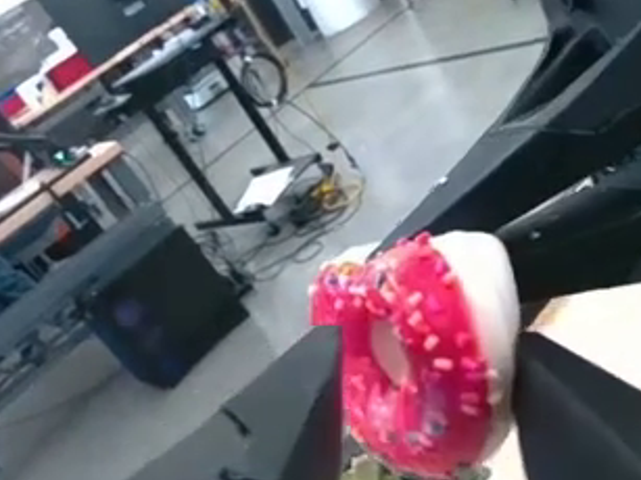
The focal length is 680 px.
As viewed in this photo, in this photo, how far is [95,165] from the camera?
2.60m

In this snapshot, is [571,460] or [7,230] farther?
[7,230]

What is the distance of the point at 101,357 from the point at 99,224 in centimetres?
68.4

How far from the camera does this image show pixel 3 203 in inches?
103.65

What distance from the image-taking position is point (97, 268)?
8.970ft

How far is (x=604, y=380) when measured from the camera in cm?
8.3

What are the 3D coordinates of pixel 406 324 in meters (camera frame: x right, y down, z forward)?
(0.014, 0.013, 0.105)

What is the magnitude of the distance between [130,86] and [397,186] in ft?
3.99

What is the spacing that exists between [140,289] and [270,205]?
756 mm

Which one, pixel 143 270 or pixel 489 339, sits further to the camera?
pixel 143 270

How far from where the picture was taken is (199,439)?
0.226ft

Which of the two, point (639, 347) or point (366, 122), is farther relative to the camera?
point (366, 122)

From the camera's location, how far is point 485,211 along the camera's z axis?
4.54 inches

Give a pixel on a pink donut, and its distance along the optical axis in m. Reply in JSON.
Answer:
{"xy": [412, 355], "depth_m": 0.105}

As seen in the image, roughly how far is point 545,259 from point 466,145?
2887 mm

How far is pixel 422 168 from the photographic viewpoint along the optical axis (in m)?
2.96

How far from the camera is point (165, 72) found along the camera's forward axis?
9.889ft

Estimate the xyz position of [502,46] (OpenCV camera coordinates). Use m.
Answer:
(0.985, -1.043, 3.584)
